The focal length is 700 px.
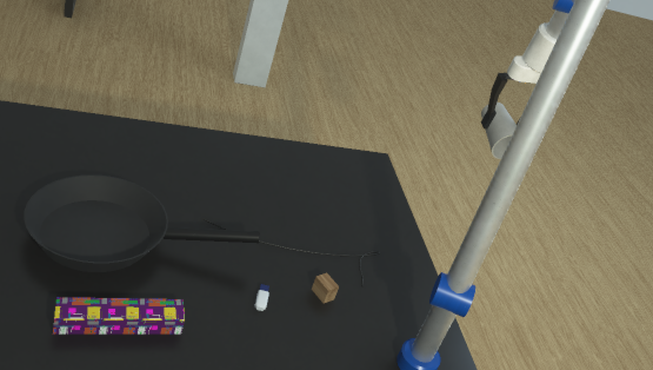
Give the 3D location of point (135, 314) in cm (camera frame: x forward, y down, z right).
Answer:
(115.3, 20.4, -30.2)

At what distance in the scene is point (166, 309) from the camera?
1.177m

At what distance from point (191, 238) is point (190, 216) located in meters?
0.120

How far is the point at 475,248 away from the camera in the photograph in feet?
3.619

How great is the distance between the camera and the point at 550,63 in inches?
38.55

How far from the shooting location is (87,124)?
5.179 ft

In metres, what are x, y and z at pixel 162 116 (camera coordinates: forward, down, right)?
(2.852, -0.276, -0.649)

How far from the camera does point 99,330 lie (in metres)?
1.142

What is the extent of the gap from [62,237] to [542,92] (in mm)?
861

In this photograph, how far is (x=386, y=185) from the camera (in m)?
1.713

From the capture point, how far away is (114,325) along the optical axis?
1.143 m

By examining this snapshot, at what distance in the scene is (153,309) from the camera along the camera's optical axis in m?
1.170

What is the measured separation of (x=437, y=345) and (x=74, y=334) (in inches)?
23.17

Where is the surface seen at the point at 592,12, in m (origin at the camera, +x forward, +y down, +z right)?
(0.931, -0.236, 0.364)

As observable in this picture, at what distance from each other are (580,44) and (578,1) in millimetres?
58

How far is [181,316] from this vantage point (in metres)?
1.173
